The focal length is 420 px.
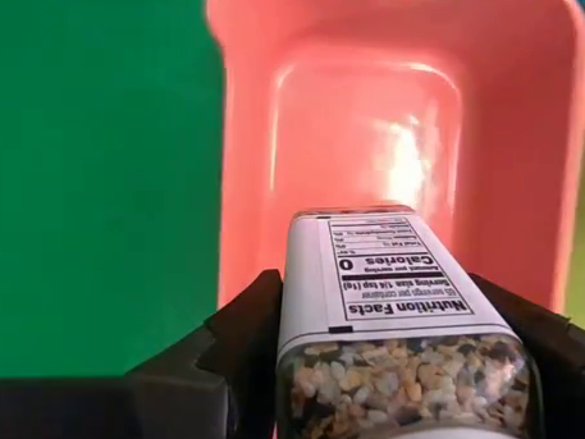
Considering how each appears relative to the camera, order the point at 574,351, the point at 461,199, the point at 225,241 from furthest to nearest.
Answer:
the point at 461,199 > the point at 225,241 > the point at 574,351

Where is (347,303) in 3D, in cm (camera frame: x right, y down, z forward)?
(1.0, 1.6, 7.7)

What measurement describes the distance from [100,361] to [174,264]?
0.07 metres

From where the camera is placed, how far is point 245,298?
8.9 cm

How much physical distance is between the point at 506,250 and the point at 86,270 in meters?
0.23

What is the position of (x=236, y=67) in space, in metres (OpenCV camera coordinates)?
(-0.023, -0.065, 0.179)

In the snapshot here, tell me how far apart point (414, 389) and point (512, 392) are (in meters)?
0.01

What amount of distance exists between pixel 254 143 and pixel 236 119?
0.105ft

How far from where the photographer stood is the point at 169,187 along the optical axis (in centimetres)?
23.9

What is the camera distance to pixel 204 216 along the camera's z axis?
24.0 cm

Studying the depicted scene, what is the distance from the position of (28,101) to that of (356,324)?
0.24 metres

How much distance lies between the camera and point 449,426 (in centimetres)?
5.9

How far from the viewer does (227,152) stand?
181mm

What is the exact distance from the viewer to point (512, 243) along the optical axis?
184 millimetres

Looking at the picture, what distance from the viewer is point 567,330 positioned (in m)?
0.07

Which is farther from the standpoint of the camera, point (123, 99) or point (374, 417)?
point (123, 99)

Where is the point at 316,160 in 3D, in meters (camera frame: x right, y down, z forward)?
(0.014, -0.033, 0.231)

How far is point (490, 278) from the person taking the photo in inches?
7.95

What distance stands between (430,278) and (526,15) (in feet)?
0.46

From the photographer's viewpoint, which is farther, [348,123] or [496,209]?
[348,123]

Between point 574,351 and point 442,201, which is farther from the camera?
point 442,201

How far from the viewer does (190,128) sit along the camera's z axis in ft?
0.77

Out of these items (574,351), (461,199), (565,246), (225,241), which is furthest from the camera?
(461,199)
